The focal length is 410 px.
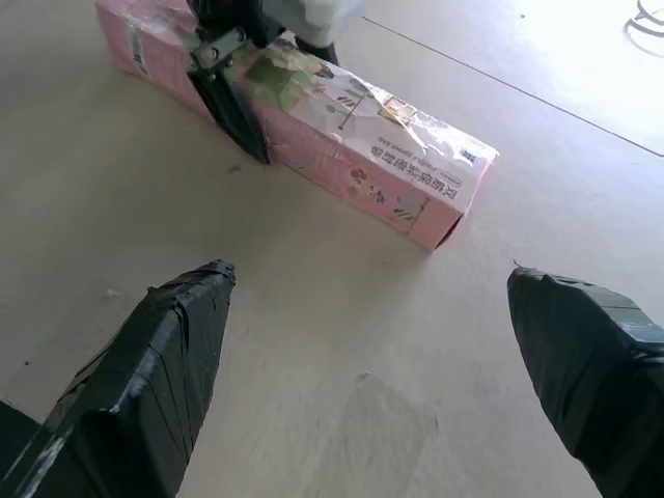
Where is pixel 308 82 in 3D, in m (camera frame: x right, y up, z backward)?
(-0.011, 0.101, -0.245)

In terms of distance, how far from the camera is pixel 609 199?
29.7 centimetres

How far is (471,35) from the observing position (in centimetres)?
36.9

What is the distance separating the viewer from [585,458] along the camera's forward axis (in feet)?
0.23

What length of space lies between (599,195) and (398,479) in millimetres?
247

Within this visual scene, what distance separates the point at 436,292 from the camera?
0.24 metres

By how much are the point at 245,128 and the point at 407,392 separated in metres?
0.18

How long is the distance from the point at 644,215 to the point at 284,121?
0.27 metres

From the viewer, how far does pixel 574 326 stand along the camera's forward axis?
7.5 cm

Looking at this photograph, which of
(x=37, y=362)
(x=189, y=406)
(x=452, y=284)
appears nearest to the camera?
(x=189, y=406)

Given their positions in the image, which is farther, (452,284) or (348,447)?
(452,284)

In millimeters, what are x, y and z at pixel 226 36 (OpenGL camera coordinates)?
(-56, 121, -230)

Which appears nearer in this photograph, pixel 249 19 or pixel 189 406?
pixel 189 406

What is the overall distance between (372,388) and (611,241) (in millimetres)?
202

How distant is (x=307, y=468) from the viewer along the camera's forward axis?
0.19m

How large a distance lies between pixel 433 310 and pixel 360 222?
71 mm

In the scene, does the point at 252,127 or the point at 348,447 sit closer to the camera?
the point at 348,447

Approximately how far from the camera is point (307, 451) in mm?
197

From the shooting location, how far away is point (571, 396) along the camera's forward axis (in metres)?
0.07

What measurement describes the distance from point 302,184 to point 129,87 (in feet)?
0.47

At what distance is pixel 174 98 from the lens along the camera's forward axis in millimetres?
287

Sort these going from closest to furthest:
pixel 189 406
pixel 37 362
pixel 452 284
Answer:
pixel 189 406 < pixel 37 362 < pixel 452 284

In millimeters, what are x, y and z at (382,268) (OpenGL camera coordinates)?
(34, -11, -247)
